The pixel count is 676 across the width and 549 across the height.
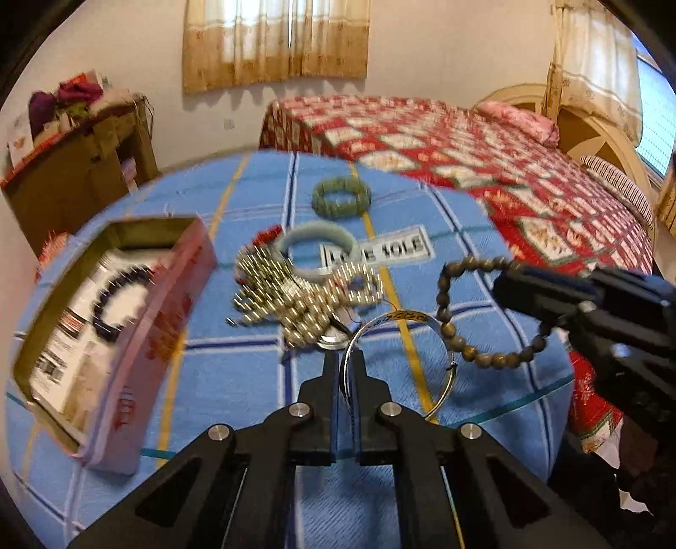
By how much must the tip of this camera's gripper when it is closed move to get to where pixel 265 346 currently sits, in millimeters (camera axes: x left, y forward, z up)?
(48, 30, -1)

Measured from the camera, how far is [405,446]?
0.062 metres

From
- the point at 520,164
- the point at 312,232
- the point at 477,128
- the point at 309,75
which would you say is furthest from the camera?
the point at 309,75

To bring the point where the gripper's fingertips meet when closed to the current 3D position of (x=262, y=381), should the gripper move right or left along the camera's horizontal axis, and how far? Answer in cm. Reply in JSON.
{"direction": "left", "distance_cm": 4.7}

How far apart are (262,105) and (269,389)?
2259 millimetres

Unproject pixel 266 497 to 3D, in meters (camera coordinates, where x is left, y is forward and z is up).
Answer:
(0.017, 0.044, -0.048)

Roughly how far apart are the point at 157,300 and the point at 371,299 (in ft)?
0.474

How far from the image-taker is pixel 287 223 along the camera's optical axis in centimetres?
24.9

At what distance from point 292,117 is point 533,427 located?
96.1cm

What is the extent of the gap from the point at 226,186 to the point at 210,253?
147 millimetres

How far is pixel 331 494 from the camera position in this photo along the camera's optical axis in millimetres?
99

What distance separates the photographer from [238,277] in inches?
7.76

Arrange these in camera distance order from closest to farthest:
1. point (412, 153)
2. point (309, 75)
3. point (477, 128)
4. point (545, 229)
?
point (545, 229), point (412, 153), point (477, 128), point (309, 75)

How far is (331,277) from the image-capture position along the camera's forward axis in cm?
17.2

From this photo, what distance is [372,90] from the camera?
184.5 centimetres

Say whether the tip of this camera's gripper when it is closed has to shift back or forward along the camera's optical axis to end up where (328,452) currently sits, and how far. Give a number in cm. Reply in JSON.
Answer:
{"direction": "back", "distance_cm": 6.4}

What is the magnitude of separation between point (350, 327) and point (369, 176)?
0.720ft

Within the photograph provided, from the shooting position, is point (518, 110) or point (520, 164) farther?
point (518, 110)

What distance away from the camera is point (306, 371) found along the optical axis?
15.1 cm

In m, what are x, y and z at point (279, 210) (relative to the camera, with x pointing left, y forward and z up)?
(0.065, 0.261, 0.085)

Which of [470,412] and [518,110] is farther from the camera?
[518,110]

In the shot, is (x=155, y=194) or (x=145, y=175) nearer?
(x=155, y=194)

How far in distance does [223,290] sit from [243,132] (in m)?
2.183

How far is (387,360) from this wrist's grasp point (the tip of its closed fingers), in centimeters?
3.9

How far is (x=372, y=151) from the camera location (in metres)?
0.447

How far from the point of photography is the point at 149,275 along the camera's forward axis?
18.5 centimetres

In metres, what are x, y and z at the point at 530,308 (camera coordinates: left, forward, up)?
(-0.085, 0.094, -0.008)
